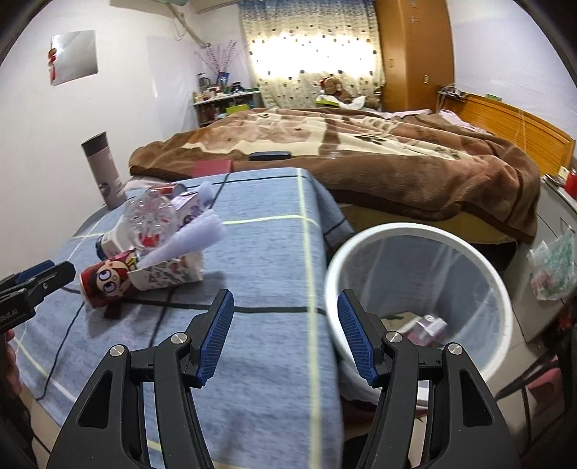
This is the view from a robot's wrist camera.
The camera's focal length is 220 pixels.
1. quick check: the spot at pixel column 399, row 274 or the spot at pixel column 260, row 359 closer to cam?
spot at pixel column 260, row 359
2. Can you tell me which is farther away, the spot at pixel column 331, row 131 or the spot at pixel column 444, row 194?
spot at pixel column 331, row 131
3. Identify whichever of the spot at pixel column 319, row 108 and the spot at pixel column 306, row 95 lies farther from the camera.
spot at pixel column 306, row 95
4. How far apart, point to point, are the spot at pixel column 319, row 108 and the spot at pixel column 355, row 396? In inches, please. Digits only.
70.7
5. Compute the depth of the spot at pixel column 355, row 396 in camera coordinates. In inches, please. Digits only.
5.8
